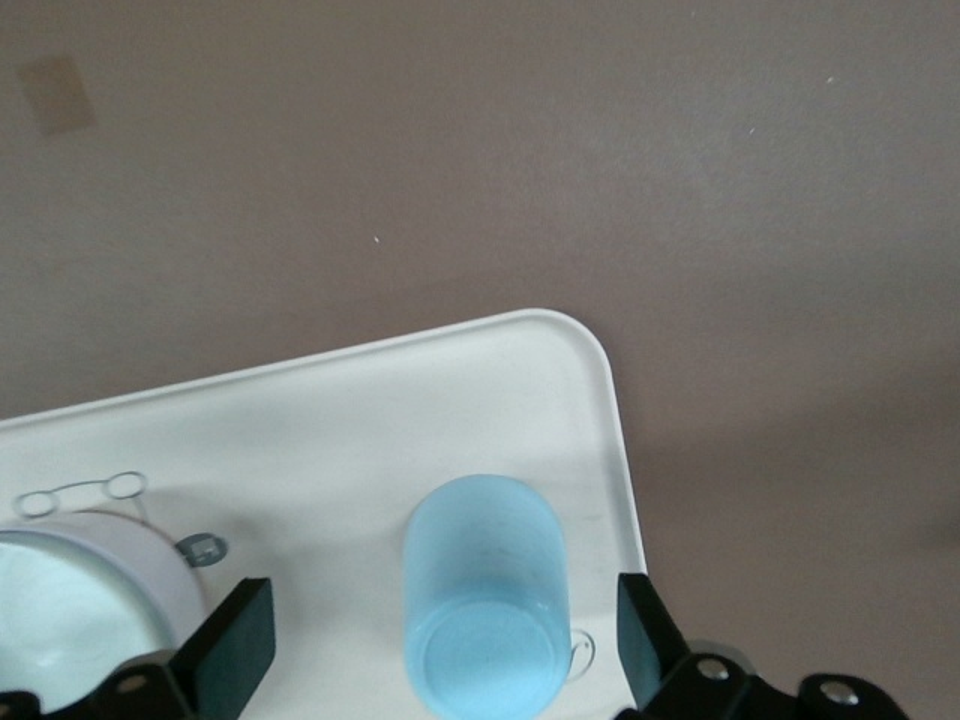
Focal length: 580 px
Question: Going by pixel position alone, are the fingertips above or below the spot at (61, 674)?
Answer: above

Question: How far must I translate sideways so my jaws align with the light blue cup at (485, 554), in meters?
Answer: right 0.010 m

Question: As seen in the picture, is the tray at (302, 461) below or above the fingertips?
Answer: above

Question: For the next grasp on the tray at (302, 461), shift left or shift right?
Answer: left

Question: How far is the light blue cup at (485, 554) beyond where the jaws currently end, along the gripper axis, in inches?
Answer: about 1.3 in

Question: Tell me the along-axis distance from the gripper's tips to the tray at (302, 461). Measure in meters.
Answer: about 0.098 m

